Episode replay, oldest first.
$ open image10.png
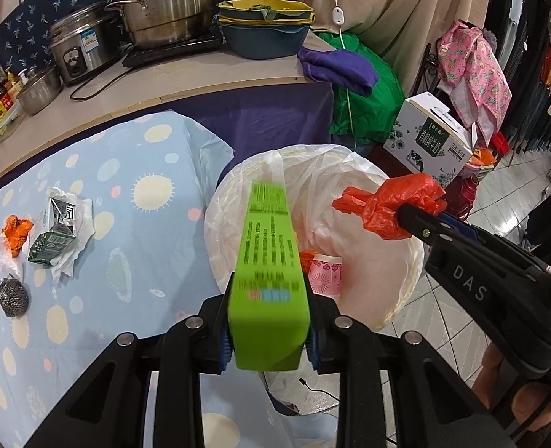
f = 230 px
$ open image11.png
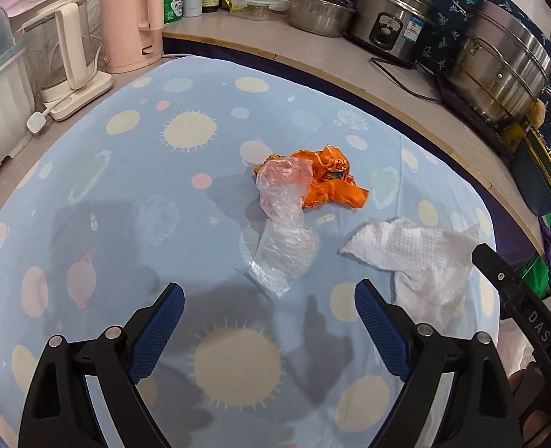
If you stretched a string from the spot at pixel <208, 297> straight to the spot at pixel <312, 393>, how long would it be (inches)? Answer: Close to 4.2 inches.
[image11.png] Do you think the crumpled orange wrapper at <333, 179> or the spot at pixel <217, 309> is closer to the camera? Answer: The spot at pixel <217, 309> is nearer.
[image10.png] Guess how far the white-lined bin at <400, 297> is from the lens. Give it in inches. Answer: Close to 8.5 inches.
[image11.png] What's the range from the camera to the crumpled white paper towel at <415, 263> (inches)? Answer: Around 7.7 inches.
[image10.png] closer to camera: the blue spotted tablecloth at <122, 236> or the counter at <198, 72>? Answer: the blue spotted tablecloth
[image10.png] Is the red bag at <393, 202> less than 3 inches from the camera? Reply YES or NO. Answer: NO.
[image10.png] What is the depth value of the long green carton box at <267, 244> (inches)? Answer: The depth is 4.4 inches.
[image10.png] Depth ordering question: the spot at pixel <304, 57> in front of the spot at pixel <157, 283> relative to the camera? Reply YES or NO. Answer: NO.
